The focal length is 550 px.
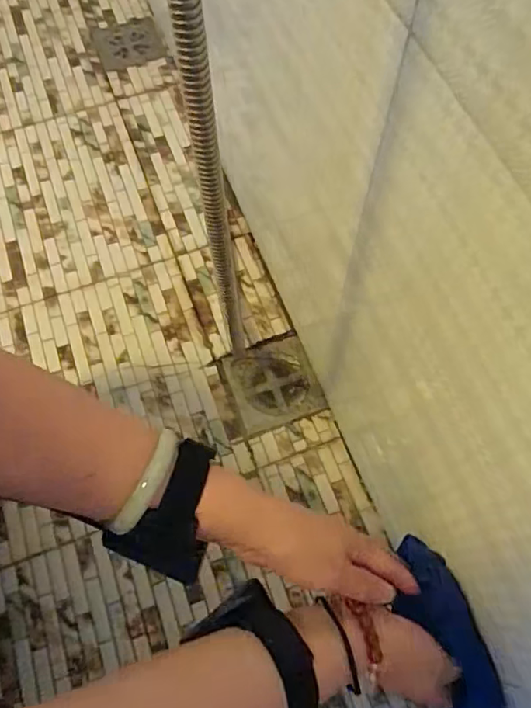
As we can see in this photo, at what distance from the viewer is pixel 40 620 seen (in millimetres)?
537

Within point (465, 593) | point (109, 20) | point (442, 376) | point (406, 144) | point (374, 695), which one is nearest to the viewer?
point (406, 144)

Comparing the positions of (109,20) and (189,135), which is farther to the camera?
(109,20)

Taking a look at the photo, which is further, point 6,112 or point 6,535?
point 6,112

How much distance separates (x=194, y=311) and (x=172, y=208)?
0.163m

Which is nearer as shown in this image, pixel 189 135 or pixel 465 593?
pixel 465 593

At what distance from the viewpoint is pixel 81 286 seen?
69.6 centimetres

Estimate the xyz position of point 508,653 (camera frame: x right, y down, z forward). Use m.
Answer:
(0.160, 0.196, 0.363)

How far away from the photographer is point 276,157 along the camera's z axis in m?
0.769

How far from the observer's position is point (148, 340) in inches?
26.27

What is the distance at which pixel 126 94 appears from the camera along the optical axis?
2.723 ft

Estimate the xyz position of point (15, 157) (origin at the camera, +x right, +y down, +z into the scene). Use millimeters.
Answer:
(-351, -275, 775)

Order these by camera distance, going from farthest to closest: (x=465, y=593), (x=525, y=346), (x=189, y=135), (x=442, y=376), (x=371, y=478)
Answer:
(x=189, y=135), (x=371, y=478), (x=465, y=593), (x=442, y=376), (x=525, y=346)

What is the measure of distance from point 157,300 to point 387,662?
476 millimetres

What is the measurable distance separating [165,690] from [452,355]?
0.775ft

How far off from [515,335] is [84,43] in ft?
2.951

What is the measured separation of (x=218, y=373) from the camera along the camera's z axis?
65.4cm

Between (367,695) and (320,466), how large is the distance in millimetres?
218

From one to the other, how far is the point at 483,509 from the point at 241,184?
586 millimetres

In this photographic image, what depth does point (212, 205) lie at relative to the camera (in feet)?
2.473

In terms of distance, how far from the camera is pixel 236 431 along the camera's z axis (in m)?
0.622

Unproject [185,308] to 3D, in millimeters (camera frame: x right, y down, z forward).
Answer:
(-99, -57, 690)

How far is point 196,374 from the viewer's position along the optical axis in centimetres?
65.2
